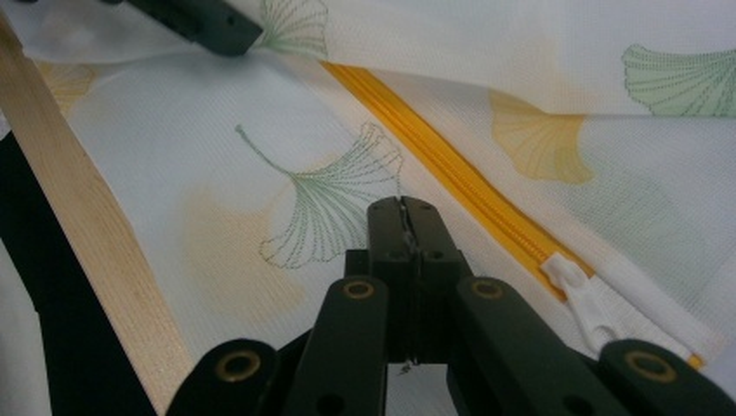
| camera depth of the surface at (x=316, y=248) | 4 in |
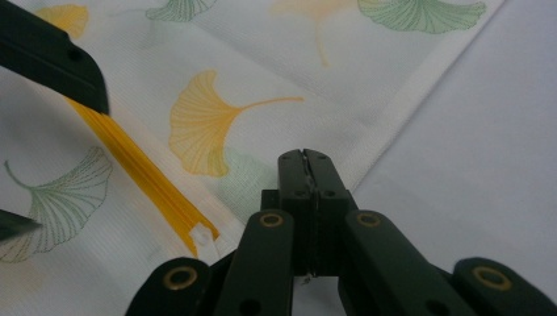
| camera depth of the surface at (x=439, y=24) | 5 in |
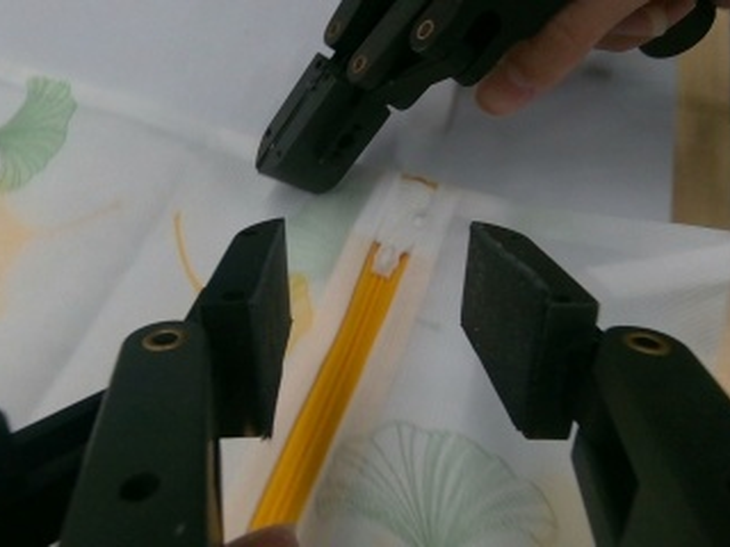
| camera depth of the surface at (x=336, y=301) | 6 in |
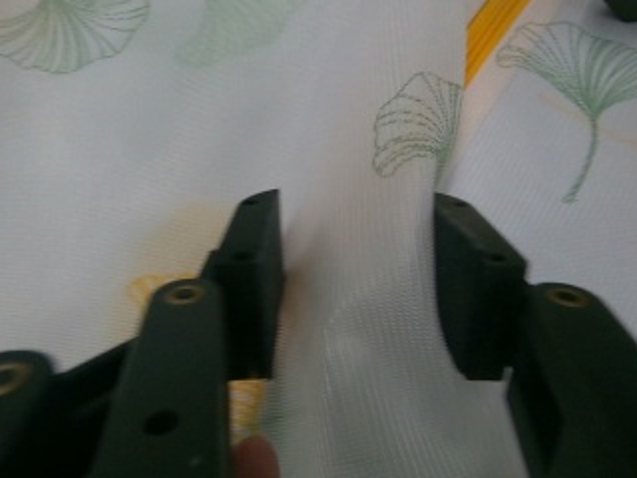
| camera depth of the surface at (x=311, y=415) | 3 in |
